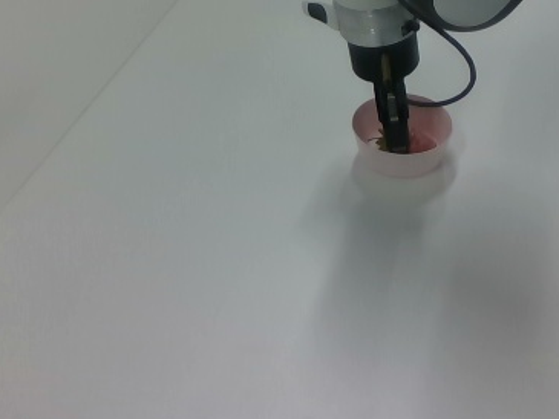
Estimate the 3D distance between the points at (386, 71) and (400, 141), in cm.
9.2
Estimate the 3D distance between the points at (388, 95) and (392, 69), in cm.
3.6
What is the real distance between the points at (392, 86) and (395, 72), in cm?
1.8
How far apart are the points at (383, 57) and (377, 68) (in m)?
0.01
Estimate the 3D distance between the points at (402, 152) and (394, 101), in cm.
8.3
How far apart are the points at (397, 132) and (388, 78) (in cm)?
6.2
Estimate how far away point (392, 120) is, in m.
0.99
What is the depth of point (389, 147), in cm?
102.7
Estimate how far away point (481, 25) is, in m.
0.83
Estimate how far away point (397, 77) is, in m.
0.99
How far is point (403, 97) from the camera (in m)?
1.02
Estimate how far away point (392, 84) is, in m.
0.99
